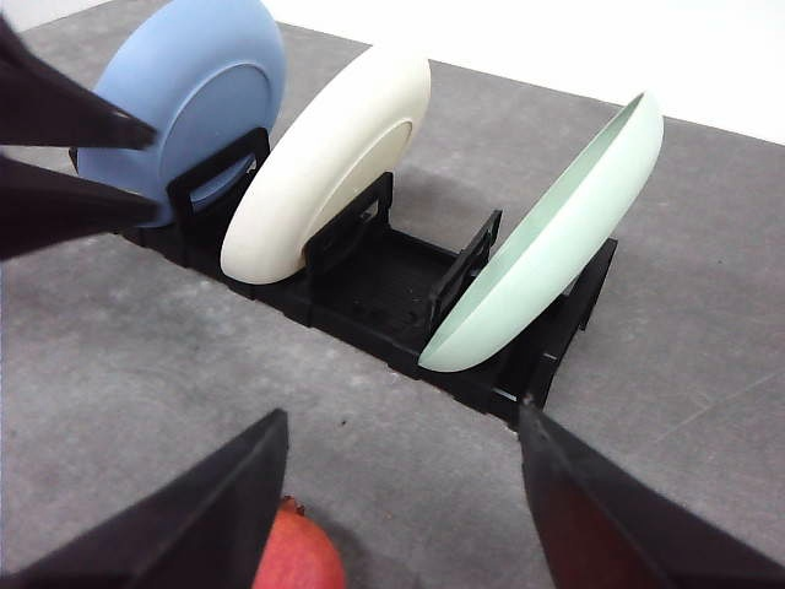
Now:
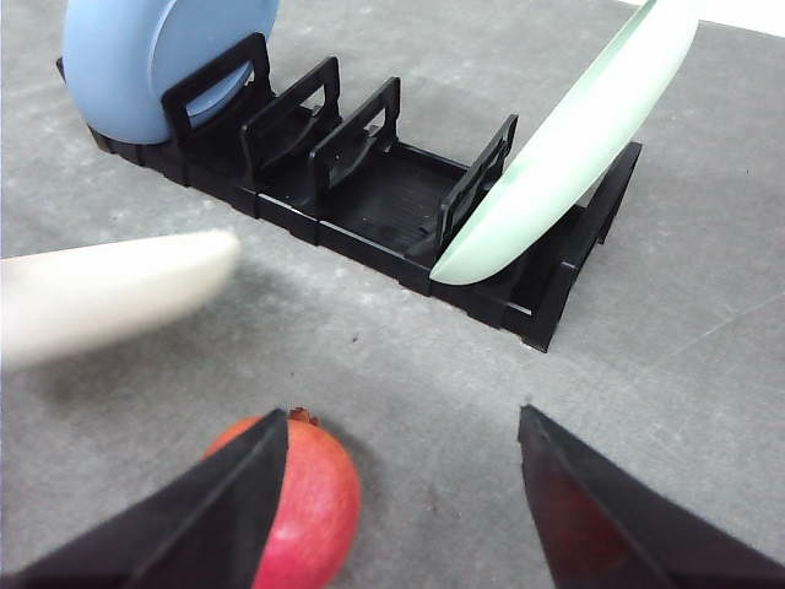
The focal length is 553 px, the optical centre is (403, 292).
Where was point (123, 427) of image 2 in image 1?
[109, 512]
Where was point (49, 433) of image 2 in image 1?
[35, 517]
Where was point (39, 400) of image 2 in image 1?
[27, 482]
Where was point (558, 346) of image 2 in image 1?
hidden
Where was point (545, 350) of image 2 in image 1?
hidden
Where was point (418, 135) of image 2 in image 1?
[409, 222]
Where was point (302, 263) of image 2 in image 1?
[294, 344]
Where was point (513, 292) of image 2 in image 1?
[499, 378]
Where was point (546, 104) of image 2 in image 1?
[529, 195]
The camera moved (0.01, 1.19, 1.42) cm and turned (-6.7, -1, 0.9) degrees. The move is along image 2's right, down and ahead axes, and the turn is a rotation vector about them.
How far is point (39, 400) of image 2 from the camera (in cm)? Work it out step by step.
In image 1: (27, 482)
Lens distortion: small
Without the rotation = (27, 482) rotated by (6.7, 1, -0.9) degrees = (55, 416)
Disparity in x = 55 - 39 = 16 px
Pixels from centre = 55 - 403 = -348 px
Depth = (focal length * move right - pixels from centre * move ahead) / disparity = (553 * 0.01 - (-348) * 1.42) / 16 = (5.53 - (-494.16)) / 16 = 499.69 / 16 = 31.2 cm
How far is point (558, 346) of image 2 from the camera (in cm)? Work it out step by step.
In image 1: hidden, so can't triangulate
Depth ~ 34.3 cm
